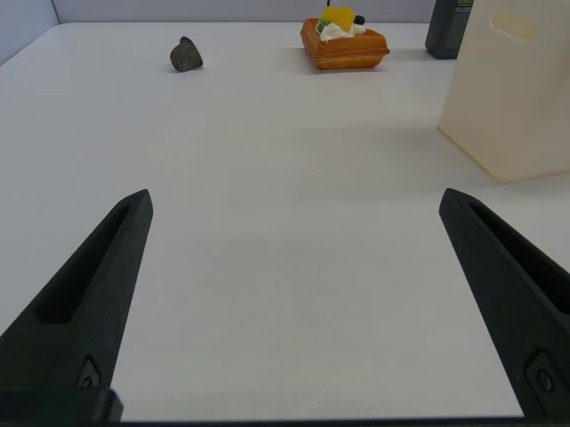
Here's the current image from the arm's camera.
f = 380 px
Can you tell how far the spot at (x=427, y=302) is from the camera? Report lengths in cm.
Maybe 20.3 cm.
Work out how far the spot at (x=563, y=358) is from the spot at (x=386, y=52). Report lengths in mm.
Estimated: 415 mm.
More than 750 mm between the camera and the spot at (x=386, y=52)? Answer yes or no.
no
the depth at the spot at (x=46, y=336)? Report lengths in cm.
About 6.7 cm.
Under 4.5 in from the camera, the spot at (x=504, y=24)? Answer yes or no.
no
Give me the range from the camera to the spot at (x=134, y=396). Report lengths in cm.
Estimated at 16.2 cm.
